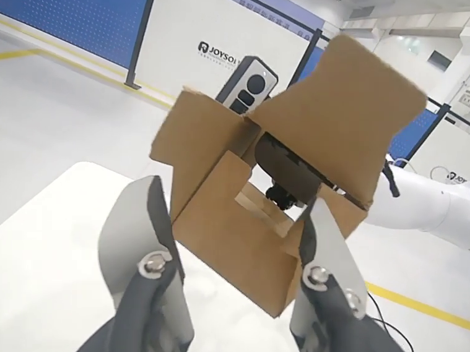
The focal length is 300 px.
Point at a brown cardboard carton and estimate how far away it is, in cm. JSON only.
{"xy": [341, 117], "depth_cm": 12.0}
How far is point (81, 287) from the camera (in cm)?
36.8
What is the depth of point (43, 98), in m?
1.963
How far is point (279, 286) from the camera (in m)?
0.161
